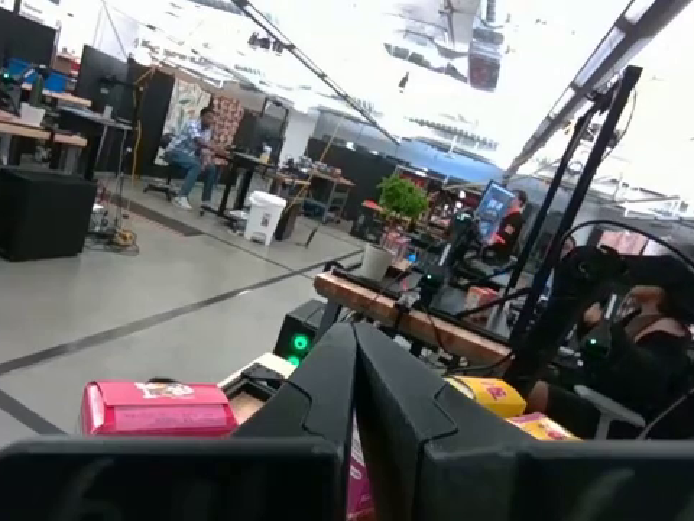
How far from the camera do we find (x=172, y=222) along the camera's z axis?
211.58 inches

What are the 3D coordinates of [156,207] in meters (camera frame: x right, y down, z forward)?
(-2.360, -0.655, 5.660)

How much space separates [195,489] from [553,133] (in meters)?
5.679

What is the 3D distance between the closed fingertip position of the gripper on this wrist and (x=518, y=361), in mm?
676

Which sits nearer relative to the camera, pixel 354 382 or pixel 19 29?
pixel 354 382

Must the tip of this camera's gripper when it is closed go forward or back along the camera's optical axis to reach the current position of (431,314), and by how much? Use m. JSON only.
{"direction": "forward", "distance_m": 1.699}

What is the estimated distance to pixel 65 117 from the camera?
348.7 centimetres

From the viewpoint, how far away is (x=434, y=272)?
1995 mm

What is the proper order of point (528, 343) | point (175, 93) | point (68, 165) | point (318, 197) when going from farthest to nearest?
point (318, 197), point (175, 93), point (68, 165), point (528, 343)

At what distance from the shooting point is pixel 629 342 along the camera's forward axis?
1714 millimetres

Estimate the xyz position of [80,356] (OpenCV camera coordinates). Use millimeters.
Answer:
(-1314, 473, 2206)

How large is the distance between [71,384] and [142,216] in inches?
137.28

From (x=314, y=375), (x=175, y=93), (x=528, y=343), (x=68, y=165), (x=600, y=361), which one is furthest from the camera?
(x=175, y=93)

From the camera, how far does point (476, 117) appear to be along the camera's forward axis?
540.7 cm

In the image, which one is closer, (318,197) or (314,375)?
(314,375)

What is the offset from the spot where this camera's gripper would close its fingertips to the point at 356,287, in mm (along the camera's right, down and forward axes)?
(31, 86, 1758)

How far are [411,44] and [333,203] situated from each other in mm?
2029

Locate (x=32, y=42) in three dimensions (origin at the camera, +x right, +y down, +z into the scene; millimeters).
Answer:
(-2694, -1868, 3813)

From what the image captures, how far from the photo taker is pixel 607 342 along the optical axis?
1741 millimetres

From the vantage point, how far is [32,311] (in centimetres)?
244.0

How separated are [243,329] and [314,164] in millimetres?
3073

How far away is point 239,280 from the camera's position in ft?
13.881

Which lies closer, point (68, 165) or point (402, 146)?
point (68, 165)

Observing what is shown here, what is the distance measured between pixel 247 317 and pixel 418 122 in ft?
10.769

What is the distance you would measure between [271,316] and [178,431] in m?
3.515

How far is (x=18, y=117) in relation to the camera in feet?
10.364

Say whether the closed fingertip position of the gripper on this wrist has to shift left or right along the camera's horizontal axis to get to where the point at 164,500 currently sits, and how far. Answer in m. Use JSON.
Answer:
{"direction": "left", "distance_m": 0.016}
